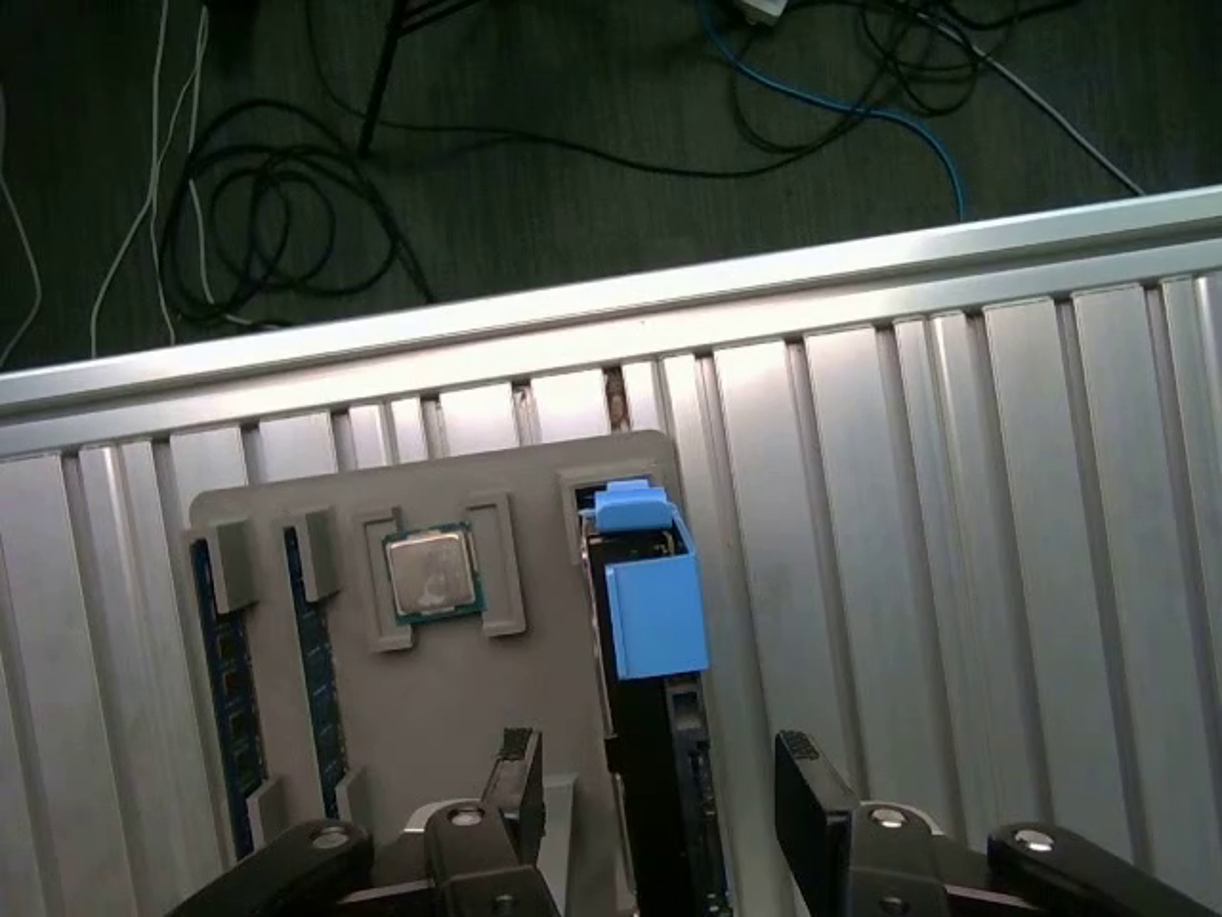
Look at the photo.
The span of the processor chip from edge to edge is 3 cm.
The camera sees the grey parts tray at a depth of 32 cm.
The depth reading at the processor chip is 31 cm.
